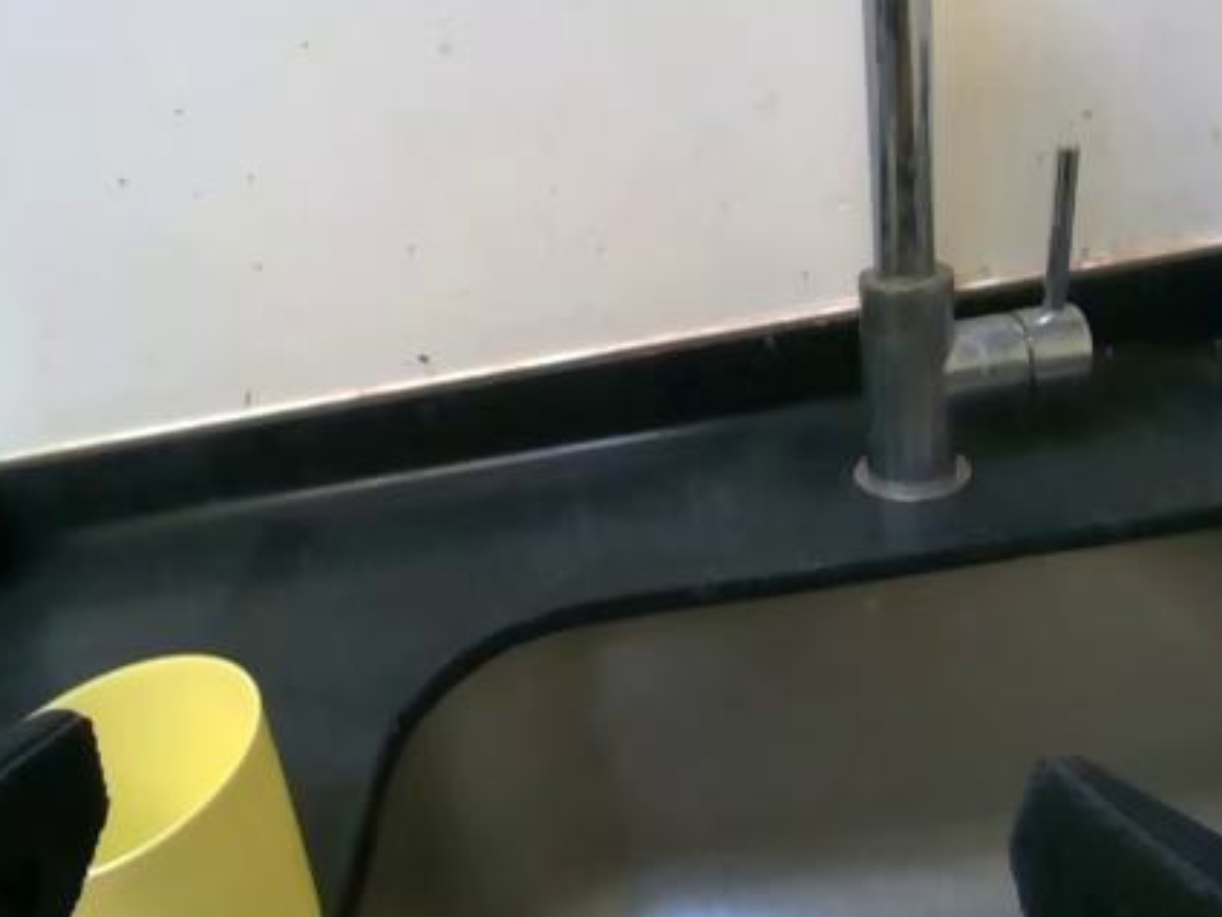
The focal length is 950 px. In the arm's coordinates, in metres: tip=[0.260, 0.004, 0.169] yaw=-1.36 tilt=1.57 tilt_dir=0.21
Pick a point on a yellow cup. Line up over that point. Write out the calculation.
Yellow cup: pixel (200, 892)
Going straight down, the gripper lands: below the image
Error right in the image ≈ -0.103 m
Error up in the image ≈ 0.065 m
Image right, in the arm's axes = (cos(yaw), sin(yaw)) = (cos(-1.36), sin(-1.36)) = (0.209, -0.978)
Image up, in the arm's axes = (-sin(yaw), cos(yaw)) = (0.978, 0.209)
Move = error right · image right + error up · image up = -0.103 · (0.209, -0.978) + 0.065 · (0.978, 0.209) = (0.042, 0.114) m
Goal = tip + move = (0.260, 0.004) + (0.042, 0.114) = (0.302, 0.118) m
Length of the move = √(0.042² + 0.114²) = 0.121 m
Lined up before the move (within 0.02 m)? 0.121 ≥ 0.02, so no
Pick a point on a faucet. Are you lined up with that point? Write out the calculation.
Faucet: pixel (938, 359)
Going straight down, the gripper lands: below the image
Error right in the image ≈ 0.128 m
Error up in the image ≈ 0.288 m
Image right, in the arm's axes = (cos(yaw), sin(yaw)) = (cos(-1.36), sin(-1.36)) = (0.209, -0.978)
Image up, in the arm's axes = (-sin(yaw), cos(yaw)) = (0.978, 0.209)
Move = error right · image right + error up · image up = 0.128 · (0.209, -0.978) + 0.288 · (0.978, 0.209) = (0.308, -0.065) m
Goal = tip + move = (0.260, 0.004) + (0.308, -0.065) = (0.568, -0.061) m
Length of the move = √(0.308² + (-0.065)²) = 0.315 m
Lined up (within 0.02 m)? 0.315 ≥ 0.02, so no
